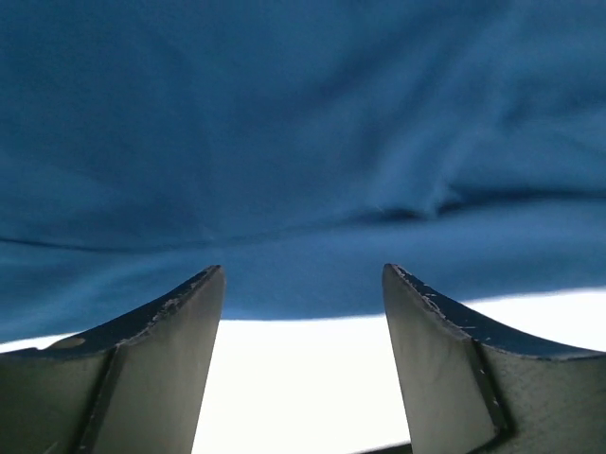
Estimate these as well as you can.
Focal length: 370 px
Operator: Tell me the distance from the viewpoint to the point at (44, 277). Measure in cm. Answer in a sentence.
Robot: Looking through the camera, the point at (44, 277) is about 16.1 cm away.
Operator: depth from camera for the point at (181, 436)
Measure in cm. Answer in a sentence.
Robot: The estimated depth of the point at (181, 436) from the camera is 10.1 cm.
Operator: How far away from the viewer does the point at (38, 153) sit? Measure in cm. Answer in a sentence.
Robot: The estimated depth of the point at (38, 153) from the camera is 14.1 cm.
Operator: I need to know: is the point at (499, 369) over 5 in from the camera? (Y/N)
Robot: N
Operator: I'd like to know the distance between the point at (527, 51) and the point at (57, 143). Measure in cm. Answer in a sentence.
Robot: The real-world distance between the point at (527, 51) and the point at (57, 143) is approximately 20.0 cm.
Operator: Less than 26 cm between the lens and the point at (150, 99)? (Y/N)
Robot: Y
